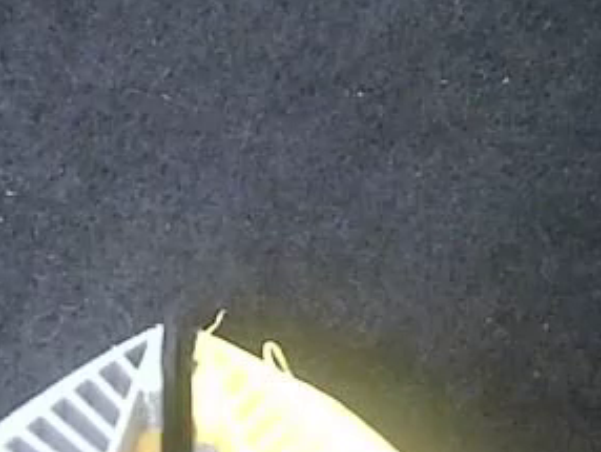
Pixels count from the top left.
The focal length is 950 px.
### how far is it the point at (501, 101) to the point at (339, 139)
I need it in mm. Digits only.
25

### Depth to the point at (501, 101), please. I need it in mm. Digits only.
142

### the depth at the point at (463, 415)? I need it in mm. Digits only.
139

### How far is the point at (87, 274) from me, looking through this camera? I need it in mm. Digits only.
135

